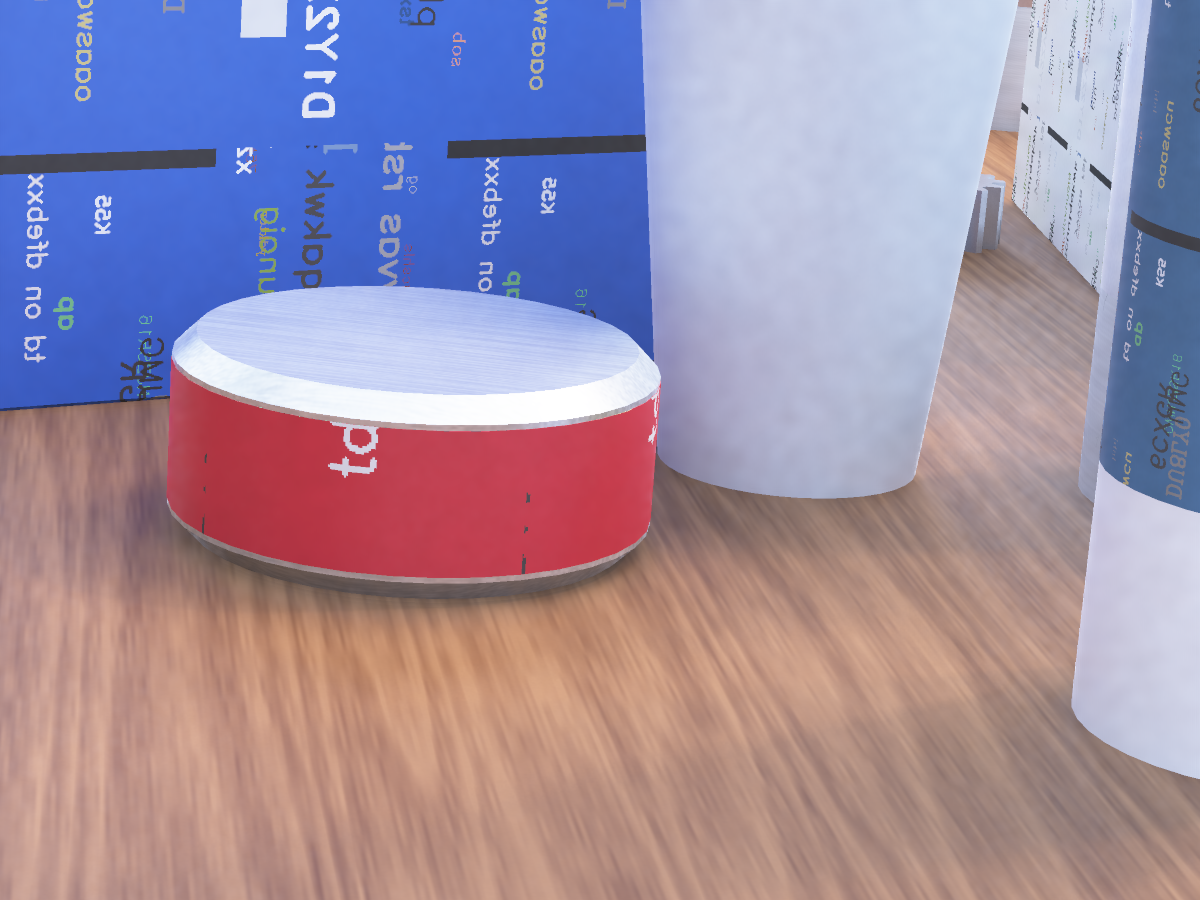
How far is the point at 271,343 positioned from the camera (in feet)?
1.769

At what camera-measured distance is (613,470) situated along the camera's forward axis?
0.532 metres

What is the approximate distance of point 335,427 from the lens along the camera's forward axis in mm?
513

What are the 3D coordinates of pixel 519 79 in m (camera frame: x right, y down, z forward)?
(-0.017, -0.076, 0.653)

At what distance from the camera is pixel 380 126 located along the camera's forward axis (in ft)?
2.098

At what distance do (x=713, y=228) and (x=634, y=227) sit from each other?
0.311 ft

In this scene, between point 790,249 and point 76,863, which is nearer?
point 76,863

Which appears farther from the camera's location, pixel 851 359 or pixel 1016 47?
pixel 1016 47

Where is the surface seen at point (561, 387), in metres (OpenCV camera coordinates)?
(-0.006, -0.010, 0.524)

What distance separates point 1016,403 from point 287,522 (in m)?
0.212

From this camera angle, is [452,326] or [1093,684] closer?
[1093,684]

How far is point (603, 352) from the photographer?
54.9 centimetres

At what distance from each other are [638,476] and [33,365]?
0.140 metres

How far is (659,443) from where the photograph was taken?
2.017ft

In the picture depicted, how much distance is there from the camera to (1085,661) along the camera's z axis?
1.596 feet

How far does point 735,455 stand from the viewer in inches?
23.46

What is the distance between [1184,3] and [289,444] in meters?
0.161
